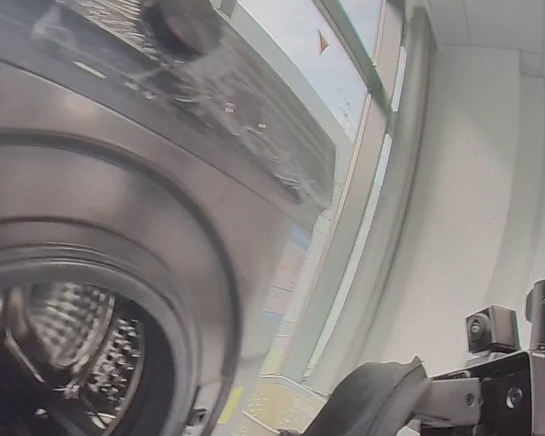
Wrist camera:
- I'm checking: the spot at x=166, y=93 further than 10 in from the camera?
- no
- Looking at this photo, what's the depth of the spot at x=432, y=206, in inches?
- 92.4 in
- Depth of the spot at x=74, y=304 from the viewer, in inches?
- 19.0 in
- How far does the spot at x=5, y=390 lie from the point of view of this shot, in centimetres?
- 35.2 cm
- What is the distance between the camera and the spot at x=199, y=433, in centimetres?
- 33.9 cm
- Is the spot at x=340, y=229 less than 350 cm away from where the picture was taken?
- yes
